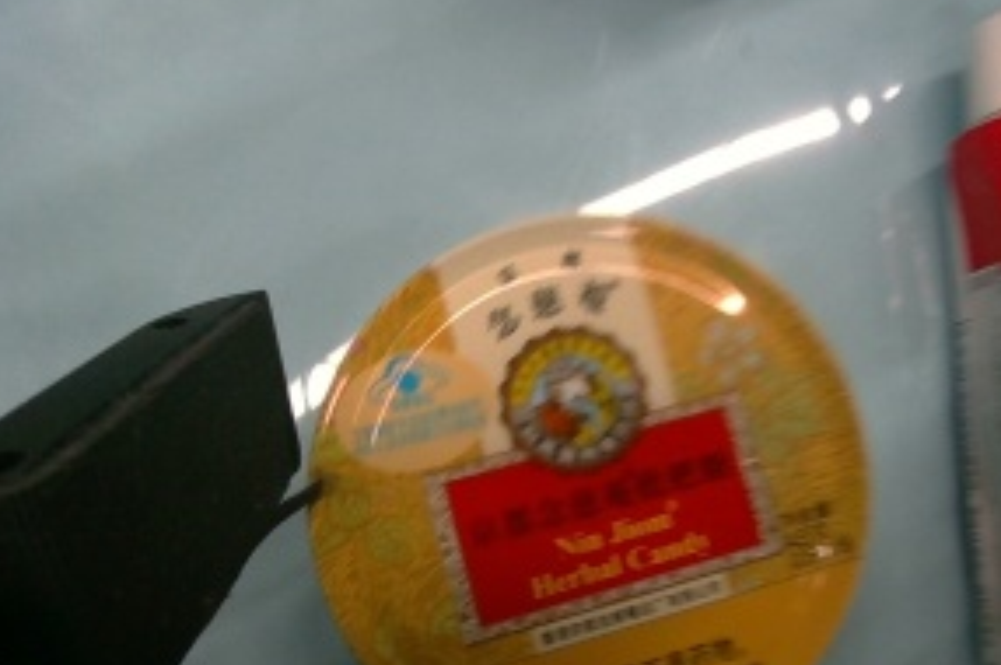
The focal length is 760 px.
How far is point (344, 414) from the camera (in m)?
0.094
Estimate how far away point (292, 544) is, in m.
0.115
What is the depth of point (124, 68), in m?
0.121
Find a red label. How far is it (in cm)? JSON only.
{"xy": [572, 537], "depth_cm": 9.4}
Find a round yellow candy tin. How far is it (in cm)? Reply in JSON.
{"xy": [593, 470], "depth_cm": 9.5}
